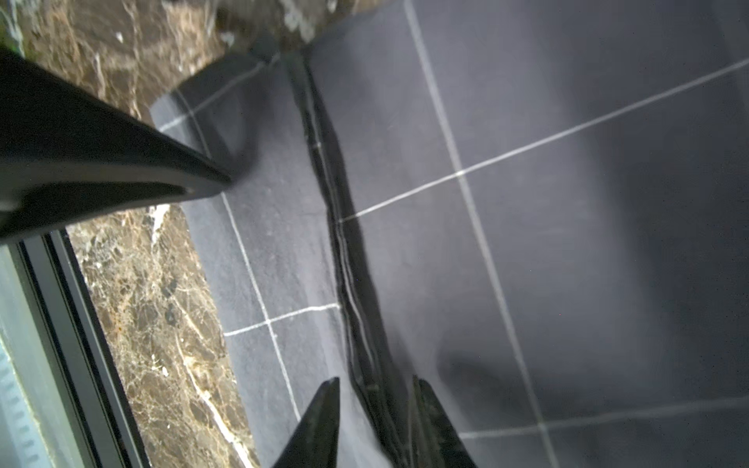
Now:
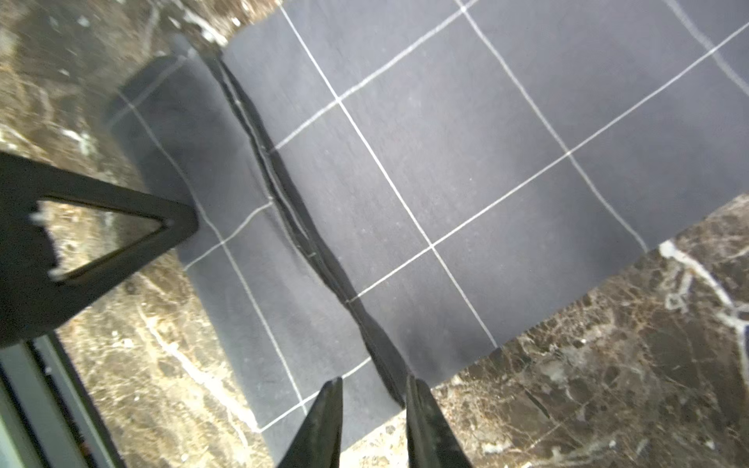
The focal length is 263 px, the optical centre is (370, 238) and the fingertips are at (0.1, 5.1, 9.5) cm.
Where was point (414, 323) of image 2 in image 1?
out of view
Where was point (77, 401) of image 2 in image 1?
[116, 396]
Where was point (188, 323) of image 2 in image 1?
[223, 378]
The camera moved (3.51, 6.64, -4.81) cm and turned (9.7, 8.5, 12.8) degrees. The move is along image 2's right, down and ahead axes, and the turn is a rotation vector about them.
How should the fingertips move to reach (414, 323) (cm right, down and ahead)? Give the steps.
In image 1: out of view, so can't triangulate
Estimated depth ~ 14.8 cm
Right of the camera ~ 2.4 cm
Down from the camera ~ 4.4 cm
From the fingertips = (right, down, depth) - fingertips = (2.4, 4.4, 14.8) - (0.1, 5.1, 9.5) = (2.3, -0.7, 5.3) cm
Would closing now pinch that exact spot? no
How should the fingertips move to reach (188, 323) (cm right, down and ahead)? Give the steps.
In image 1: (223, 378)
Lens distortion: small
With the camera's turn undone = (223, 378) rotated by (-9.7, -8.5, -12.8) degrees = (192, 503)
Parallax in y = 503 - 323 = 180 px
Pixels from centre = 503 - 238 = 265 px
Depth = (focal length * move down - pixels from centre * move ahead) / parallax = (263 * 6.64 - 265 * (-4.81)) / 180 = (1746.32 - (-1274.65)) / 180 = 3020.97 / 180 = 16.8 cm
Right of the camera ~ -11.7 cm
Down from the camera ~ 5.0 cm
From the fingertips = (right, down, depth) - fingertips = (-11.7, 5.0, 16.8) - (0.1, 5.1, 9.5) = (-11.8, -0.1, 7.3) cm
Would closing now pinch that exact spot? no
